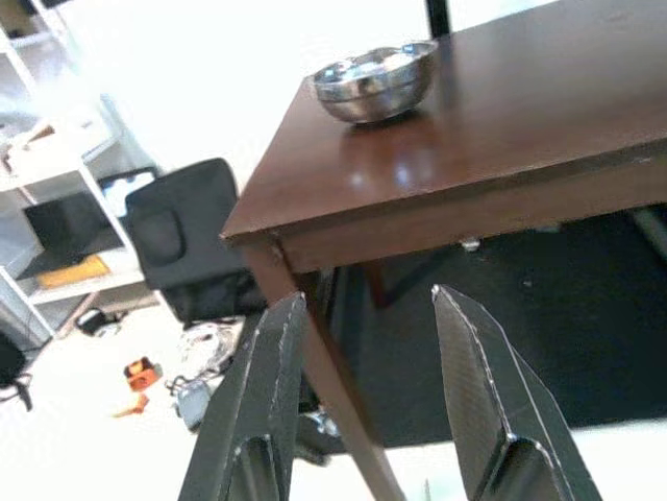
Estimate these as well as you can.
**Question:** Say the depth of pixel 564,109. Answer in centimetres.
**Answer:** 43.1 centimeters

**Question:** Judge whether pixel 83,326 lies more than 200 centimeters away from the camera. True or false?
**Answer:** false

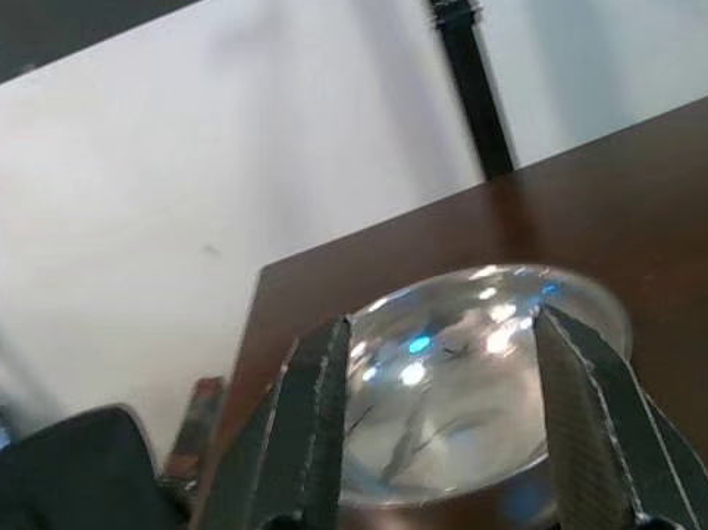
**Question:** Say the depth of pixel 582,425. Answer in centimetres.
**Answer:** 8.1 centimeters

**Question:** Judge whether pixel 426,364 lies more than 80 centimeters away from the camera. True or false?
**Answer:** false

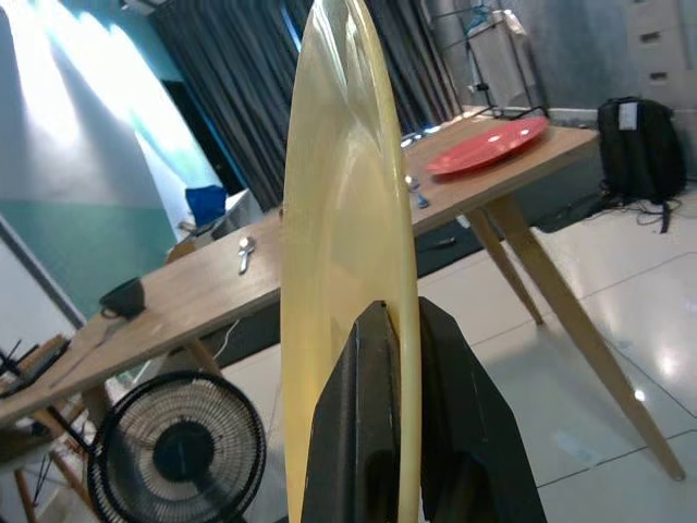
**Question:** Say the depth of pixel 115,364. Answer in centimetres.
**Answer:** 76.2 centimeters

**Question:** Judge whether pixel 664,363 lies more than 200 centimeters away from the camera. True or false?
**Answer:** false

